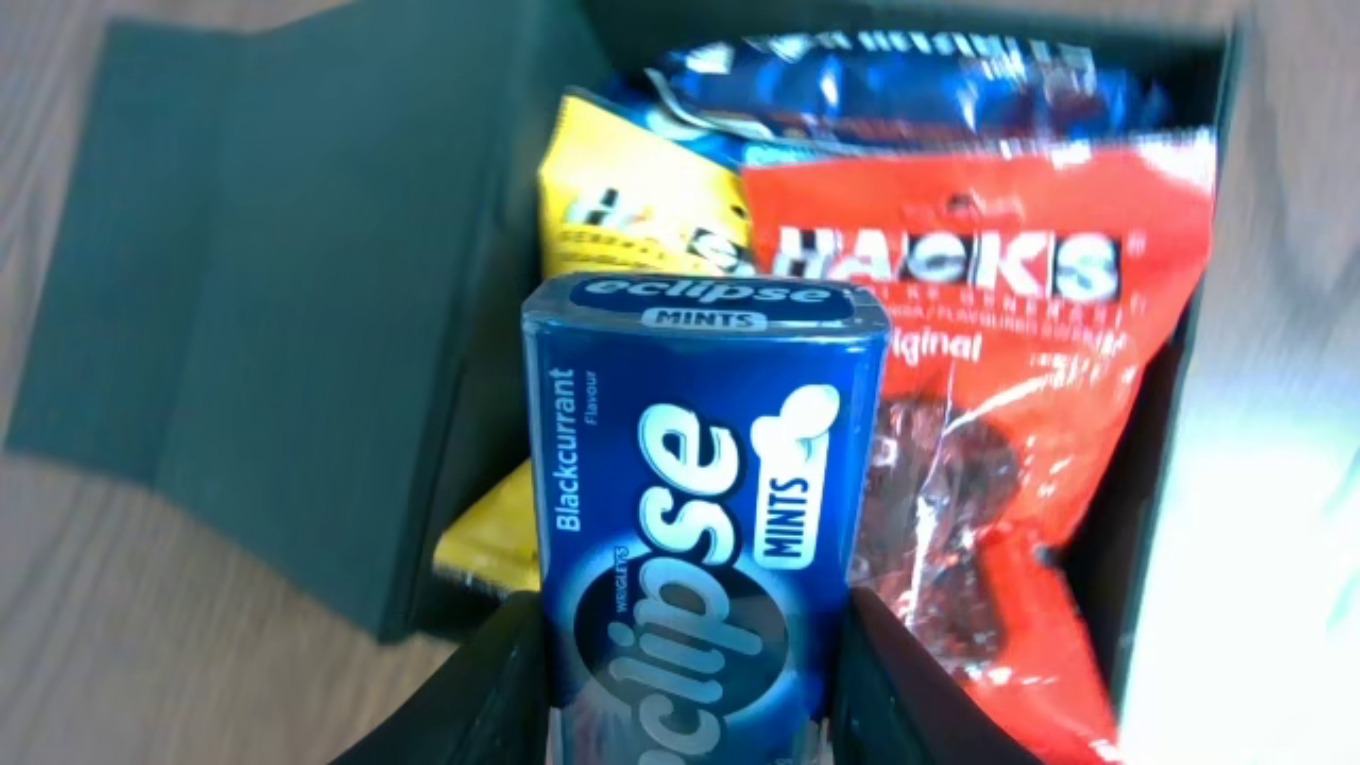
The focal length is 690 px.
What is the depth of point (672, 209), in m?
0.209
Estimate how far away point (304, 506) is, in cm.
22.0
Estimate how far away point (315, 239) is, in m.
0.251
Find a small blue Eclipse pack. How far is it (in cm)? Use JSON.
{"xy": [706, 375], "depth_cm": 6.9}
